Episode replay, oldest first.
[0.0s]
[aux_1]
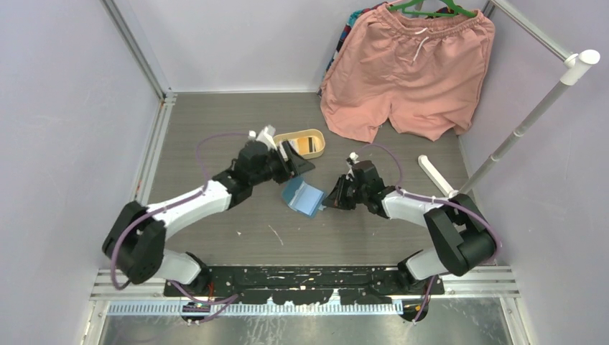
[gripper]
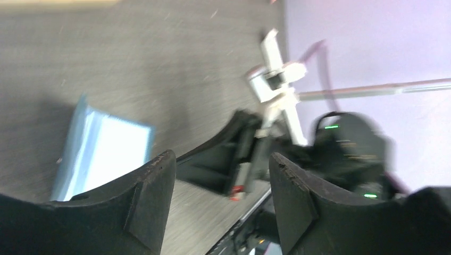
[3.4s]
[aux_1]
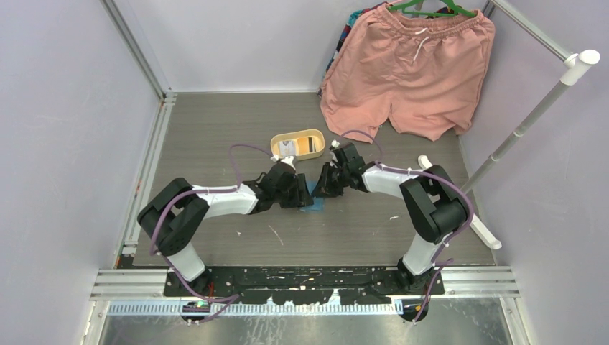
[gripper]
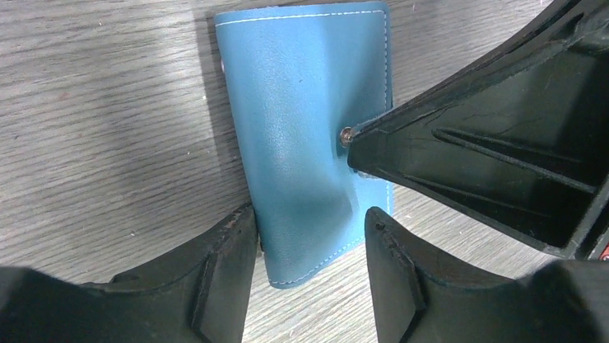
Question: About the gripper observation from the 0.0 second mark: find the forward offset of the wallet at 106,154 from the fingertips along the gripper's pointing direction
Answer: 51 millimetres

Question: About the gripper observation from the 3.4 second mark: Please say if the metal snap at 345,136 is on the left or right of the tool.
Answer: right

